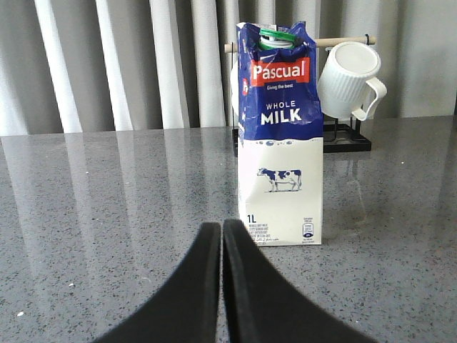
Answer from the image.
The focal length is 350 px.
[request] Would the milk make it through a 4 inches-wide passage? (yes/no)
[reply] Yes
[request] Estimate the actual length of the milk.
[reply] Around 7.5 inches
[request] the depth at the milk?
[reply] Around 11.4 inches
